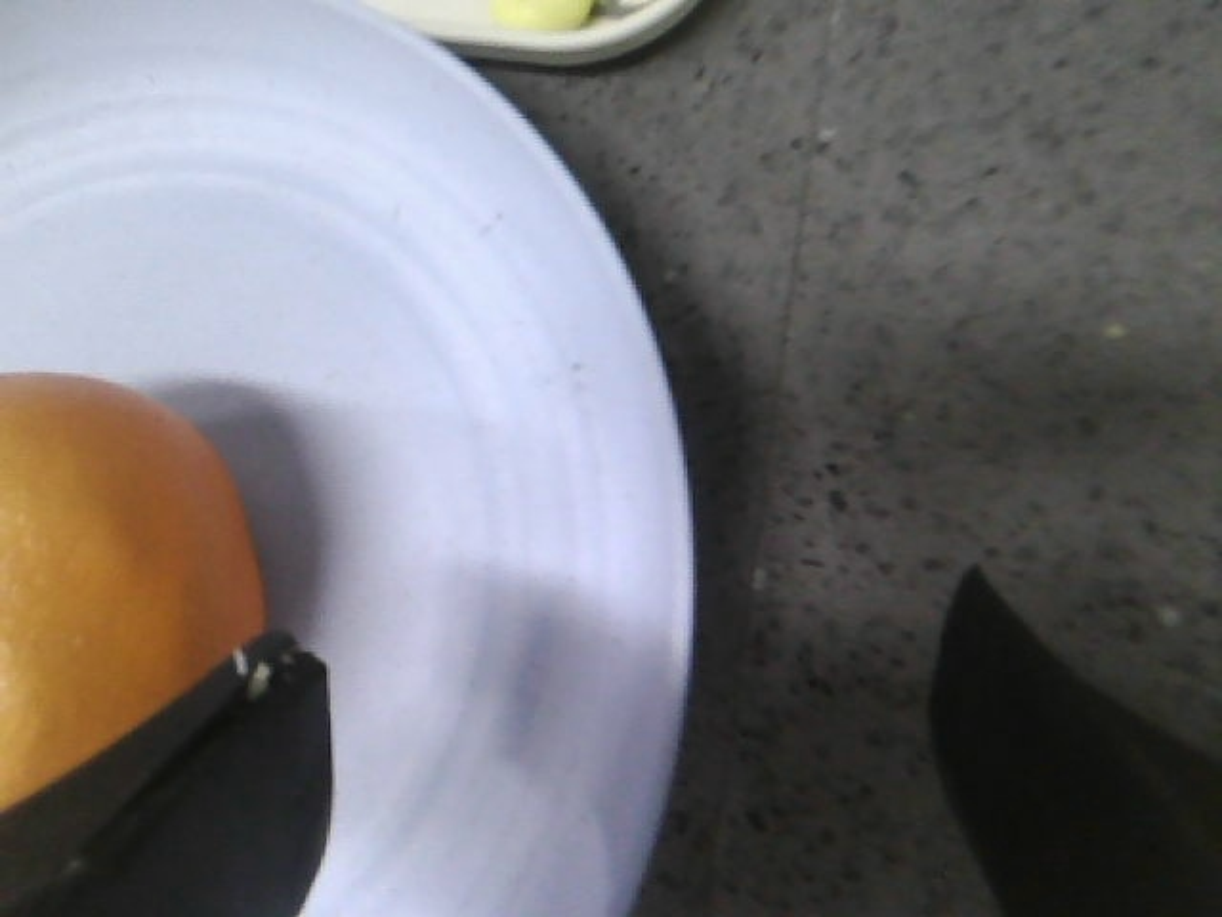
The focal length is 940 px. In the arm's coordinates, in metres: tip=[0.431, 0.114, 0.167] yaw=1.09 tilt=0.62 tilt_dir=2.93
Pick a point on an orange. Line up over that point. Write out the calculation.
Orange: at (128, 572)
Going straight down, the gripper lands at: (655, 690)
Gap right in the picture ≈ -0.071 m
Gap up in the picture ≈ 0.018 m
Picture right, in the arm's axes = (cos(yaw), sin(yaw)) = (cos(1.09), sin(1.09)) = (0.462, 0.887)
Picture up, in the arm's axes = (-sin(yaw), cos(yaw)) = (-0.887, 0.462)
Move = gap right · picture right + gap up · picture up = -0.071 · (0.462, 0.887) + 0.018 · (-0.887, 0.462) = (-0.049, -0.055) m
Target = tip + move = (0.431, 0.114) + (-0.049, -0.055) = (0.382, 0.059) m
Length of the move = √((-0.049)² + (-0.055)²) = 0.074 m
Lined up before the move (within 0.02 m)? 0.074 ≥ 0.02, so no
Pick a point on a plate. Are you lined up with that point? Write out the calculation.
Plate: at (277, 220)
Going straight down, the gripper lands at: (655, 690)
Gap right in the picture ≈ -0.076 m
Gap up in the picture ≈ 0.091 m
Picture right, in the arm's axes = (cos(yaw), sin(yaw)) = (cos(1.09), sin(1.09)) = (0.462, 0.887)
Picture up, in the arm's axes = (-sin(yaw), cos(yaw)) = (-0.887, 0.462)
Move = gap right · picture right + gap up · picture up = -0.076 · (0.462, 0.887) + 0.091 · (-0.887, 0.462) = (-0.116, -0.025) m
Target = tip + move = (0.431, 0.114) + (-0.116, -0.025) = (0.315, 0.089) m
Length of the move = √((-0.116)² + (-0.025)²) = 0.119 m
Lined up (within 0.02 m)? 0.119 ≥ 0.02, so no
